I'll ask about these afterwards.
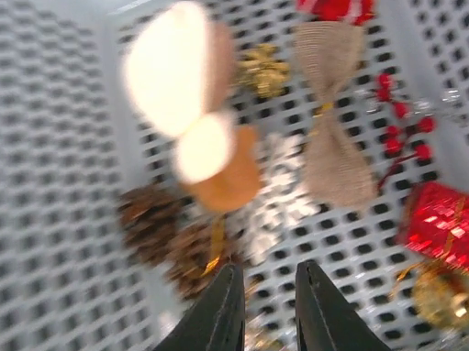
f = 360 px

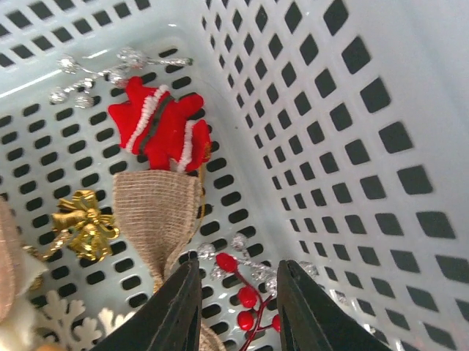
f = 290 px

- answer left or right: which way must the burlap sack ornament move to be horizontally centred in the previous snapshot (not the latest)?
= left
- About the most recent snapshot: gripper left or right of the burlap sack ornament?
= right
